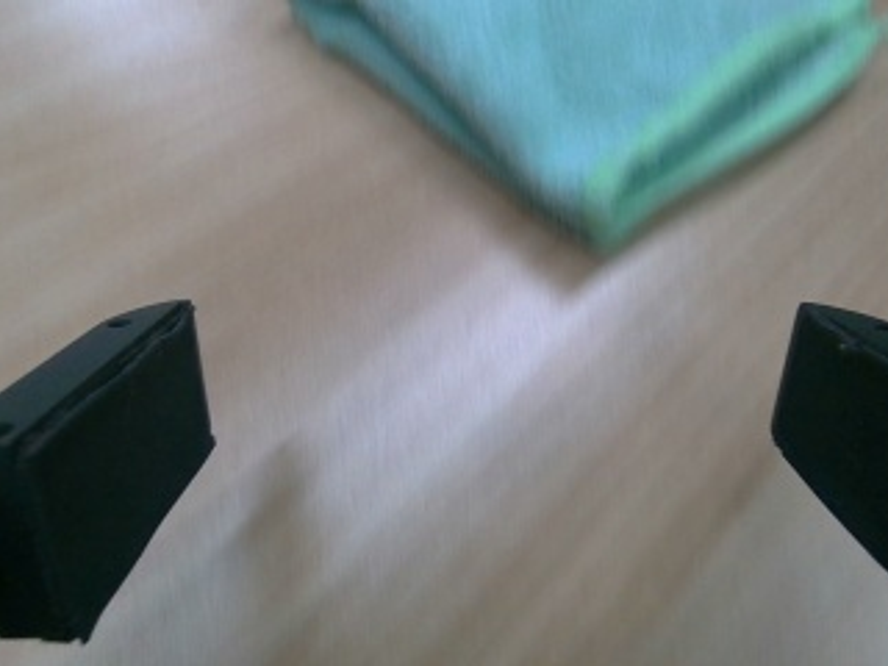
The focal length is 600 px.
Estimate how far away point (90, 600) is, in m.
0.065
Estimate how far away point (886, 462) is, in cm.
7.0
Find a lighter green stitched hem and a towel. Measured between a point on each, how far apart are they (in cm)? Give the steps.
Lighter green stitched hem: pixel (634, 184), depth ≈ 14.5 cm
Towel: pixel (609, 98), depth ≈ 16.2 cm
Offset across the image ≈ 2.8 cm
Depth offset = 16.2 − 14.5 = 1.7 cm
Distance = √(offset across the image² + depth offset²) = √(2.8² + 1.7²) = 3.3 cm
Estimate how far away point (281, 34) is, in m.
0.174
